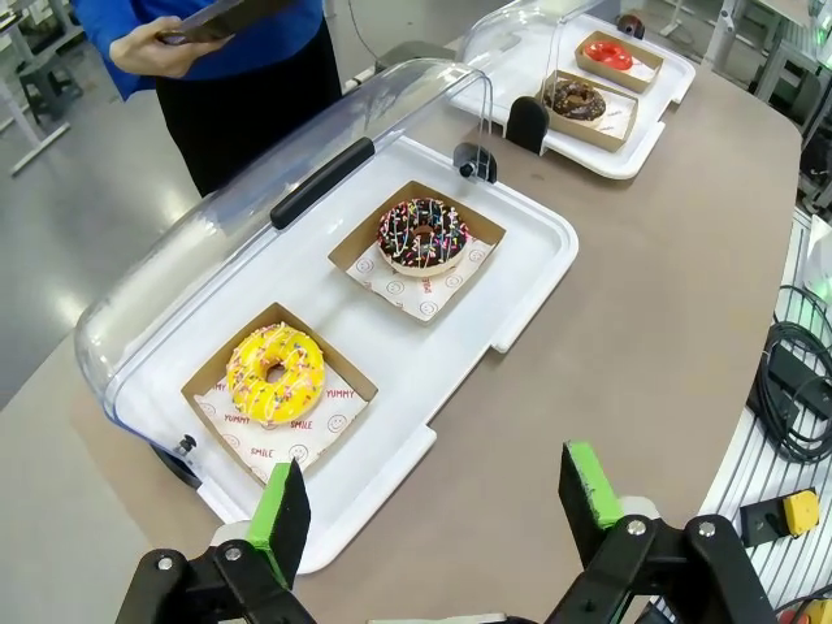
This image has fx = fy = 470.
In the wrist camera image, does the yellow sprinkled donut at (276, 403) need to be moved right or left to be at the sprinkled chocolate donut at (423, 234)?
Right.
If the robot picked up the yellow sprinkled donut at (276, 403), would it need to carry it left or right to reach the cardboard box at (633, 83)?
Right.
Determine whether the sprinkled chocolate donut at (423, 234) is down or up from the cardboard box at (633, 83) in the image.
Down.
depth check: moving the cardboard tray at (212, 371) to the cardboard box at (633, 83), does it go closer to the camera or farther from it?
Farther.
In the photo, is the cardboard tray at (212, 371) right or left of the cardboard box at (633, 83)?
Left.
Is the sprinkled chocolate donut at (423, 234) too broad to fit between fingers with a 0.04 m opening?
Yep.
